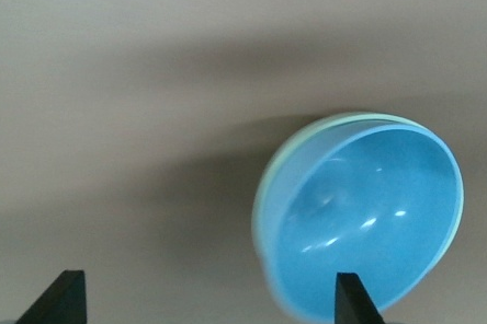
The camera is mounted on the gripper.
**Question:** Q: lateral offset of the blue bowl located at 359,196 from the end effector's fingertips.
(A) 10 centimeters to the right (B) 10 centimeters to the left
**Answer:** (A) 10 centimeters to the right

